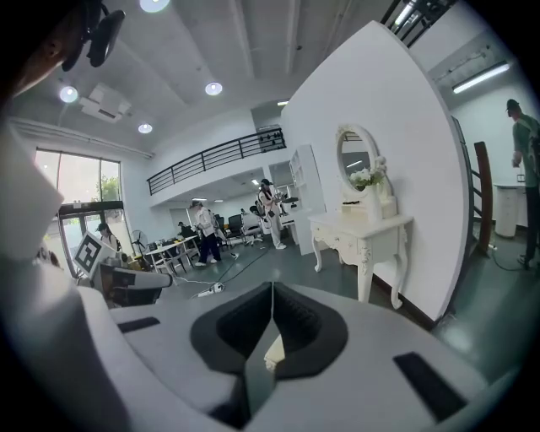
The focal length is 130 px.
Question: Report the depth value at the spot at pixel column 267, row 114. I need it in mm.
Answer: Its depth is about 3535mm.

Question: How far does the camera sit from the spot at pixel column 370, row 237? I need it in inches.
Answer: 22.5in, roughly.

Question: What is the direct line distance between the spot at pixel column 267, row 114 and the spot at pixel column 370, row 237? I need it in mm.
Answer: Straight line: 4699mm.

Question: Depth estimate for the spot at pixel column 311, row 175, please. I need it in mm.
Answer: That's 1950mm.

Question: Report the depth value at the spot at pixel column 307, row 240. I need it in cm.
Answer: 209.4cm or so.

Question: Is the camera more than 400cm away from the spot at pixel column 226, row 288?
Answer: no

